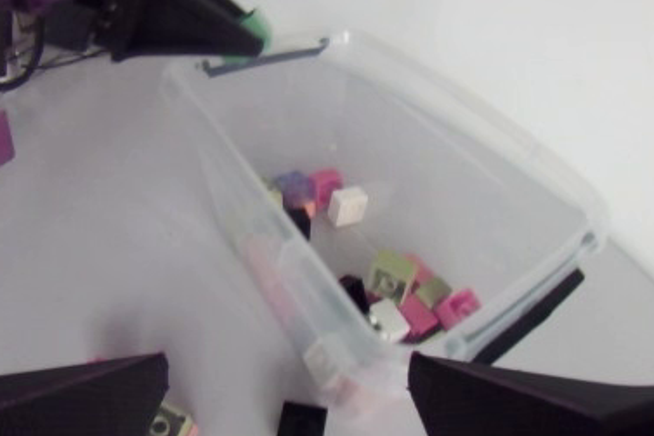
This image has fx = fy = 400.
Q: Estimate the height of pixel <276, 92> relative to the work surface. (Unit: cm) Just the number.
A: 13.0
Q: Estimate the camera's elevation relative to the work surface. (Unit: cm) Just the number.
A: 29.3
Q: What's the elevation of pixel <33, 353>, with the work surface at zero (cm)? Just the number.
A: 0.0
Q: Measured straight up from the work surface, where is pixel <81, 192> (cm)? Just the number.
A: 0.0
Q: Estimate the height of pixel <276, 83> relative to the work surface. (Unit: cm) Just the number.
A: 13.8
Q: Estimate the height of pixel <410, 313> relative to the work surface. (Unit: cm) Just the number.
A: 3.3
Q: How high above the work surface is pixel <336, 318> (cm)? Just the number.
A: 17.3
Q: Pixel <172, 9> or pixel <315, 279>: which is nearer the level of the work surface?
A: pixel <315, 279>
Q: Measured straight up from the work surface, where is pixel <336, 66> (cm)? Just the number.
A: 14.7
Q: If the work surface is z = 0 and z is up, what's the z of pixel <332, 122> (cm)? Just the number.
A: 8.6
